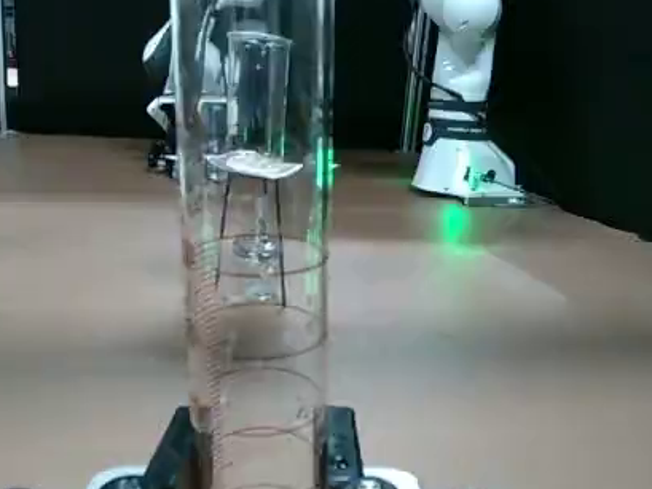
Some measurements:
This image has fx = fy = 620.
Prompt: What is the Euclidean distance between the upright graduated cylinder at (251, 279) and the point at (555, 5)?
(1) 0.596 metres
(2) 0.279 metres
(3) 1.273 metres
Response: 3

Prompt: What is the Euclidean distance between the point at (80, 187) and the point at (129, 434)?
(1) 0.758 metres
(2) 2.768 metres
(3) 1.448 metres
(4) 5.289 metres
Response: 1

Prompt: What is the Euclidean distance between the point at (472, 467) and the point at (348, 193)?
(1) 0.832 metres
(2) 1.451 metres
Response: 1

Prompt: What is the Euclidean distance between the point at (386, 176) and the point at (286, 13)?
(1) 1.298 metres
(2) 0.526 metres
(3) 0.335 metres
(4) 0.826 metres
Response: 1

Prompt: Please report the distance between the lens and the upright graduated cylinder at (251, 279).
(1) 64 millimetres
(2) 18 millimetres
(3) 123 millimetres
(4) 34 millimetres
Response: 3

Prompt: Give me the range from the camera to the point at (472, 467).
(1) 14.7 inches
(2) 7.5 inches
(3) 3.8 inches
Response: 1

